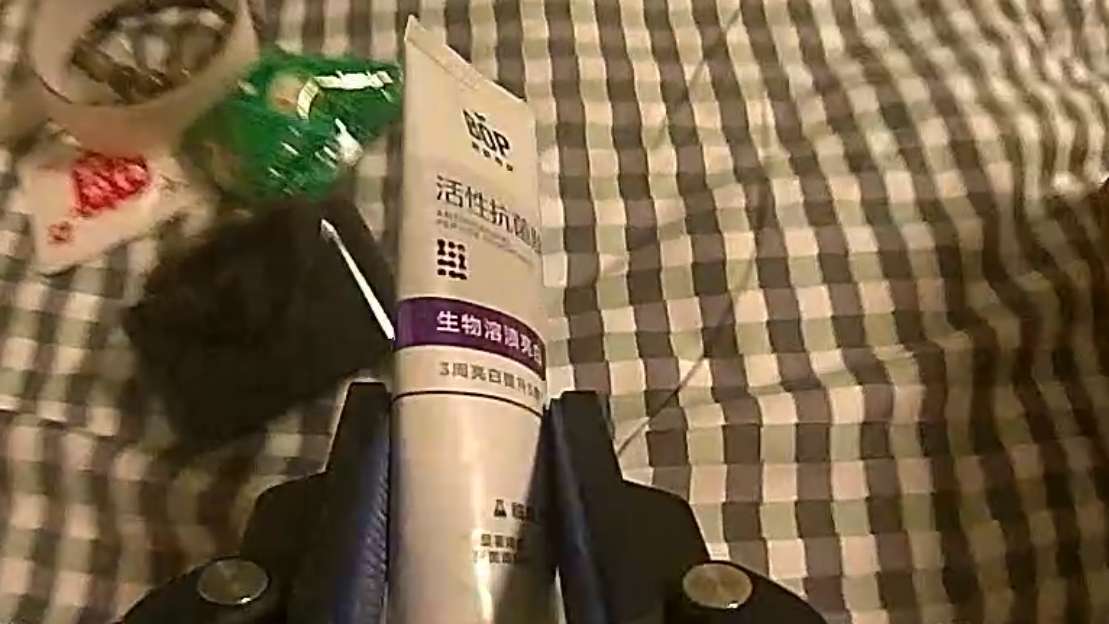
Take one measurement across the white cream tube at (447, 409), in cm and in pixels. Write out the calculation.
Physical size ≈ 1.8 cm
Opposite edges: (394, 409), (540, 409)
Size in the image = 540 - 394 = 146 px
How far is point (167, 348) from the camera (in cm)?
21.8
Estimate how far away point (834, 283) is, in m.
0.24
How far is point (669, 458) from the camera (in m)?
0.21
